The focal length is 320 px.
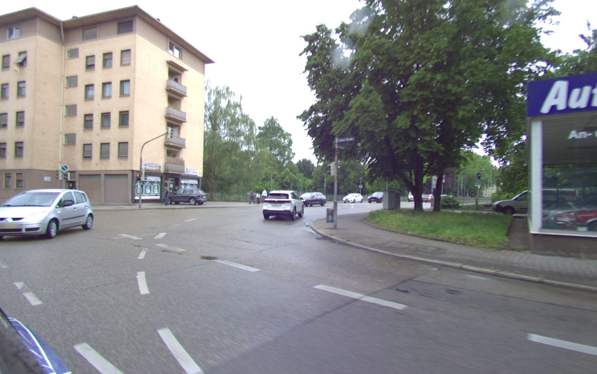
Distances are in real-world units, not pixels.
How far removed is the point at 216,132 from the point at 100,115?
20950 mm

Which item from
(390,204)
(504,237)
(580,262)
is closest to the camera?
(580,262)

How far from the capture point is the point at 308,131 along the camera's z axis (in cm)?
2146

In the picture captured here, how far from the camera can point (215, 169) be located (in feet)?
155

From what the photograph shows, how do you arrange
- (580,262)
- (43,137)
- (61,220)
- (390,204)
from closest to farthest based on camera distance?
1. (580,262)
2. (61,220)
3. (390,204)
4. (43,137)

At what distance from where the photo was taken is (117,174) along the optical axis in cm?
2997

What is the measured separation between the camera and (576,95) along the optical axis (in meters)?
7.97

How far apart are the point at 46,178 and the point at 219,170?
2315 cm

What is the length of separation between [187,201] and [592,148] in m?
29.7

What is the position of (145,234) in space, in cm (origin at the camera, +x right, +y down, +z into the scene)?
(-563, 169, 1176)

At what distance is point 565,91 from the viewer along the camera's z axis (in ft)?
26.6

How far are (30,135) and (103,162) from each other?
7024 millimetres

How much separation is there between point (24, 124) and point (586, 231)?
40.5m

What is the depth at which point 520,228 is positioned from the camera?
1504 cm

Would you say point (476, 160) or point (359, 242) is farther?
point (476, 160)

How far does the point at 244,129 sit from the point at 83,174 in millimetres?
25643

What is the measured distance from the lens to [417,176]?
20.5 m

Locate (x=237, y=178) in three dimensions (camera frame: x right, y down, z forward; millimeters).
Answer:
(-9661, -1360, 51229)

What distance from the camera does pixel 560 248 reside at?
8.18m

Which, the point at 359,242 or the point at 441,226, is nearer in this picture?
the point at 359,242

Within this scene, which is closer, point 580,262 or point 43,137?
point 580,262

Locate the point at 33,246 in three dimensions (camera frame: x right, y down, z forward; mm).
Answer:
(-7257, 1580, 8727)

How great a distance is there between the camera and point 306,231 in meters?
14.1
